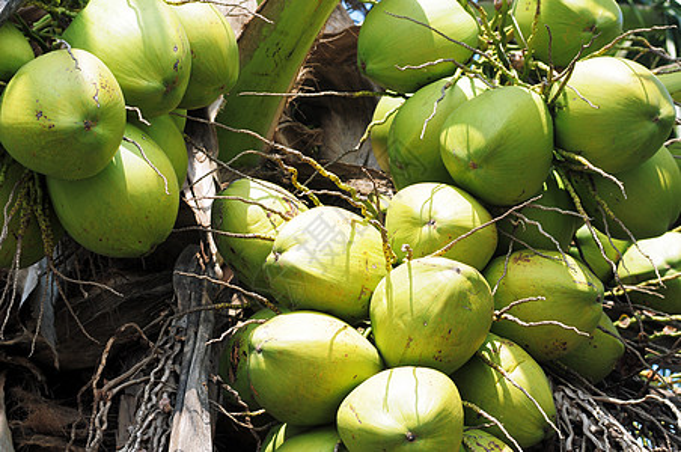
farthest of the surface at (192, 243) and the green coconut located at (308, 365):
the surface at (192, 243)
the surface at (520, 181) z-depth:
2.18m
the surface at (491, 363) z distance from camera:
2.08m
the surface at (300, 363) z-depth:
1.97m
